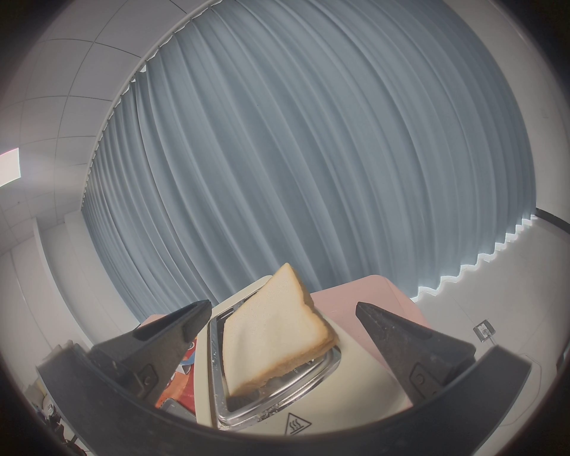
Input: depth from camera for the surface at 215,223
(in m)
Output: It's 1.001 metres away.
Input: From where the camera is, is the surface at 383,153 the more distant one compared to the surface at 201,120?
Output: No.
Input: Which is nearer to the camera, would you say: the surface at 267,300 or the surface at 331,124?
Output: The surface at 267,300, by the look of it.
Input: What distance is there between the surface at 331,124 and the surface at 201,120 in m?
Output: They're about 0.769 metres apart.
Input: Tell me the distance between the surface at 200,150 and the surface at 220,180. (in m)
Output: About 0.242 metres, straight-line.
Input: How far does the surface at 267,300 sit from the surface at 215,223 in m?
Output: Somewhere around 1.001 metres.
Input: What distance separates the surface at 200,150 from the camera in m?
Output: It's about 0.833 metres away.
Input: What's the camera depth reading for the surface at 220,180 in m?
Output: The surface at 220,180 sits about 0.875 metres away.
